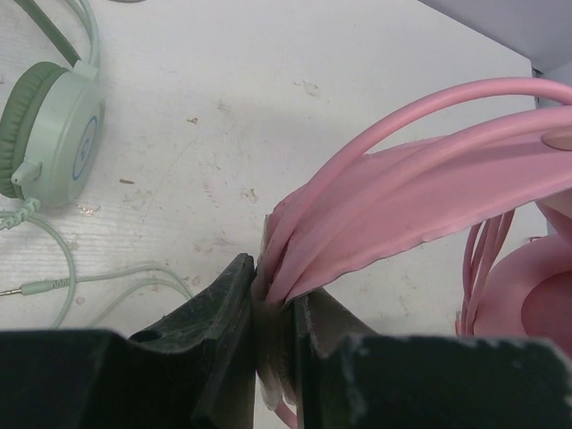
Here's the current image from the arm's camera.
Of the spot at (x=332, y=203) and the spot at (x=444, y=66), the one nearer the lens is the spot at (x=332, y=203).
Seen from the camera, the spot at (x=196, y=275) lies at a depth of 37.3 centimeters.
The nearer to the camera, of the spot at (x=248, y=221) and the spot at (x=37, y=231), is the spot at (x=37, y=231).
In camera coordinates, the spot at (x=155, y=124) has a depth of 37.5 centimeters.
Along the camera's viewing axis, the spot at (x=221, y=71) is 41.8 centimeters out.
